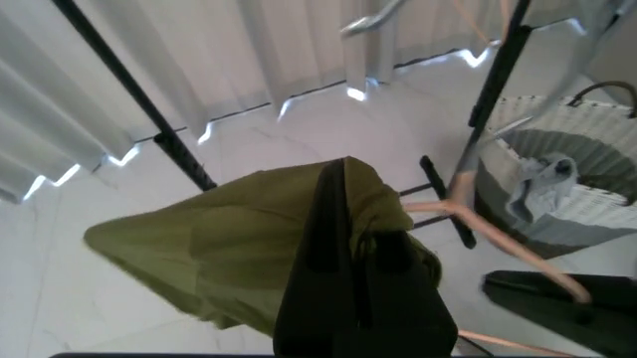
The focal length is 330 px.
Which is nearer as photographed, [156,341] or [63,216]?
[156,341]

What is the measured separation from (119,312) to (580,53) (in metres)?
2.305

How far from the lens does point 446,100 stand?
1.498m

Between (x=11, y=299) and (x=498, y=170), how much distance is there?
1.848 m

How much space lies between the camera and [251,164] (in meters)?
1.459

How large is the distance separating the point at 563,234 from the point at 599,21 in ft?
4.240

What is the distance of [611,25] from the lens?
53.19 inches

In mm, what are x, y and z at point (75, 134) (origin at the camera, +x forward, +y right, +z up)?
(1424, -1089, 202)

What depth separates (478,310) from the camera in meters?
1.052

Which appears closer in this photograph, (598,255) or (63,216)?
(598,255)

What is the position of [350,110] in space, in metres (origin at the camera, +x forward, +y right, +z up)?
(1.540, 0.157, 0.329)

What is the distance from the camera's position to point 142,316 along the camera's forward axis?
3.865 ft

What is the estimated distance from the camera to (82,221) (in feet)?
4.656

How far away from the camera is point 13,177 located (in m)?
1.463

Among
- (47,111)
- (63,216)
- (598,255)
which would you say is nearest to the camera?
(598,255)

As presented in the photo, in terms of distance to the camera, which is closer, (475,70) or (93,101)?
(93,101)

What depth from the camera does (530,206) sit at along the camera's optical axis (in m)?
0.752

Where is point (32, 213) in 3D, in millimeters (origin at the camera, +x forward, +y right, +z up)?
(1471, -1326, -156)

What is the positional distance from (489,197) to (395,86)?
780 millimetres

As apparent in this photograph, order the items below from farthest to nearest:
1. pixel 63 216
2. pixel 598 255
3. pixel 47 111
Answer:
pixel 63 216 → pixel 47 111 → pixel 598 255

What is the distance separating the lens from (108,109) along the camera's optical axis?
55.37 inches

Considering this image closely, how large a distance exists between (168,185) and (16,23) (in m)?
0.744

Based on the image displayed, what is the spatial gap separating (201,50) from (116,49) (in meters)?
0.299
